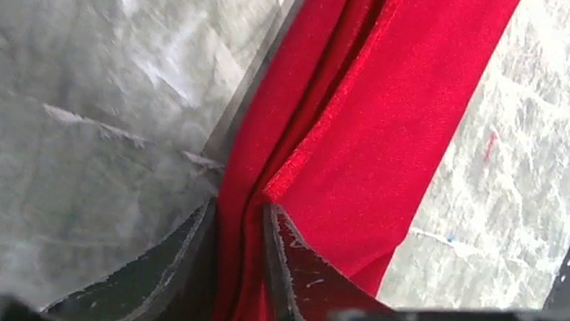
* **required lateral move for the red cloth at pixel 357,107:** Right
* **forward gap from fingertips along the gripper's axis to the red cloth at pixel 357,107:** 1.4 in
